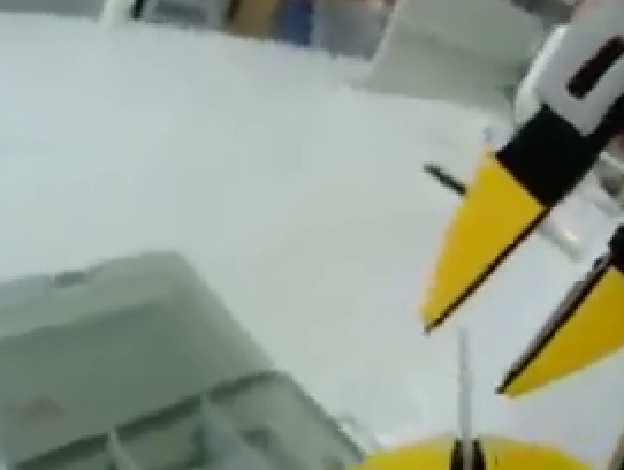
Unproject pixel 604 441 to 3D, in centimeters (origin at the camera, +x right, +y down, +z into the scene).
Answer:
(23.2, 17.8, 33.0)

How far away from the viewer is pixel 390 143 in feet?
2.73

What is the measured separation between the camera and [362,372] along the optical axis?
34.5 cm

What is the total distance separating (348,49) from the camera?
156.6 cm

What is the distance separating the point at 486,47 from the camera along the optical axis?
4.597ft

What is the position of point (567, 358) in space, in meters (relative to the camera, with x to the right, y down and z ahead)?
(0.066, 0.033, 0.113)

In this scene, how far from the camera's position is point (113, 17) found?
3.013 ft

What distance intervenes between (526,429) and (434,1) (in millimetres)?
1103

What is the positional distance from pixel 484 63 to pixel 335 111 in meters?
0.81

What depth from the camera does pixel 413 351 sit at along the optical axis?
381 mm

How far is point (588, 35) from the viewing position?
11.6 centimetres

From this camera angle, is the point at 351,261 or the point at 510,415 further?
the point at 351,261

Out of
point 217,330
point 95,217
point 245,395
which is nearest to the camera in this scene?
point 245,395

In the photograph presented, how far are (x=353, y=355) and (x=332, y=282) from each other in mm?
89

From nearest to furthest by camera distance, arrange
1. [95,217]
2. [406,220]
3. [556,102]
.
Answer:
[556,102] < [95,217] < [406,220]

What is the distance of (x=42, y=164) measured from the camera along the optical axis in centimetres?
43.4

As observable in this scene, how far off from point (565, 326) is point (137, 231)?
0.36m

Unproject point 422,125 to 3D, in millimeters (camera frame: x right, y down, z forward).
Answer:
(236, -240, 1034)

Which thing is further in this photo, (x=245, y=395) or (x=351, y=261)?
(x=351, y=261)

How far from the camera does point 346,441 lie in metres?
0.23

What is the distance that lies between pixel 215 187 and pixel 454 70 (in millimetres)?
1078

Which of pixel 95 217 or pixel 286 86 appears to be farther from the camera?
pixel 286 86

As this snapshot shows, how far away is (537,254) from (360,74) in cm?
84.0
